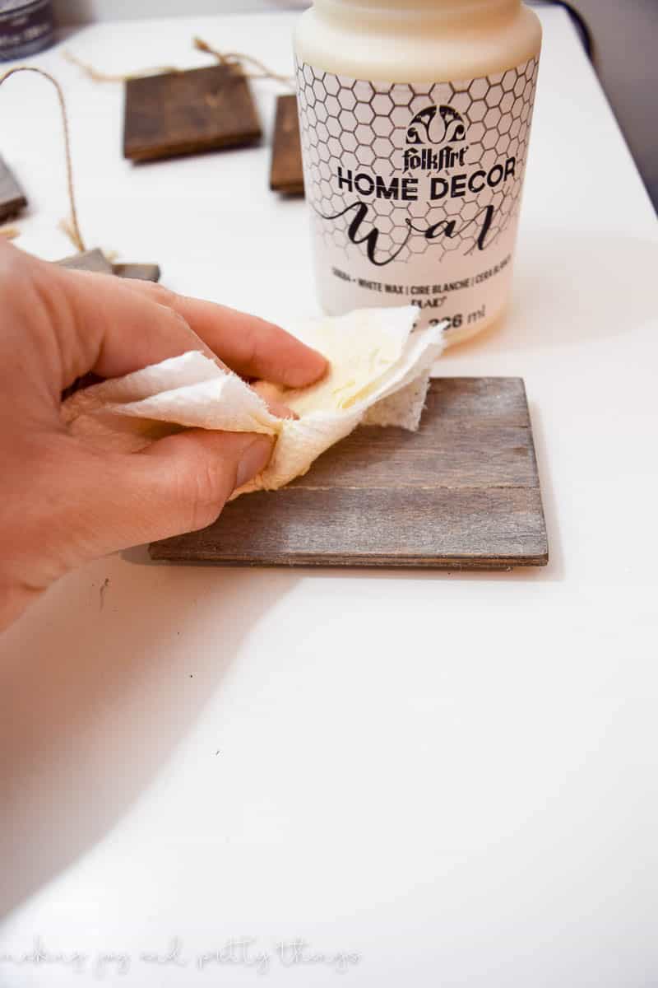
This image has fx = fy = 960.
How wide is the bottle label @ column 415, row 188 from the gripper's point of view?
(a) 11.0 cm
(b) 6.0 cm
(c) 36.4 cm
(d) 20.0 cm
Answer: b
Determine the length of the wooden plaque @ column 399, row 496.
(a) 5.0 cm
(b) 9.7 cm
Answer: b
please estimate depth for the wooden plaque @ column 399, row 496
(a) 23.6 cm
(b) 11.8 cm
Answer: a
